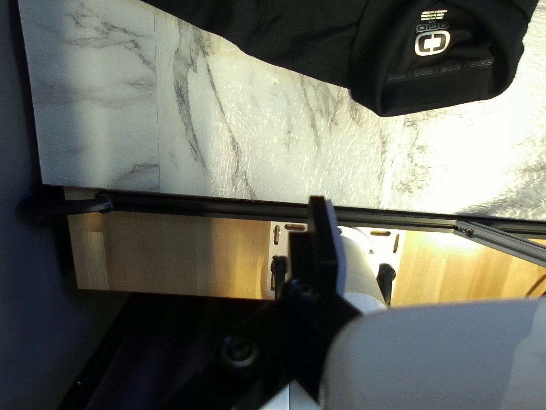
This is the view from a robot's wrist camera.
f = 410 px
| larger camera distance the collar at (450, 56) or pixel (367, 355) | The collar at (450, 56) |
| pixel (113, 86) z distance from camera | 0.505 meters |
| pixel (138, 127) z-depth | 0.522 meters |
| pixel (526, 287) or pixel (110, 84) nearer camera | Pixel (110, 84) |
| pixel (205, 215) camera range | 0.549 meters |
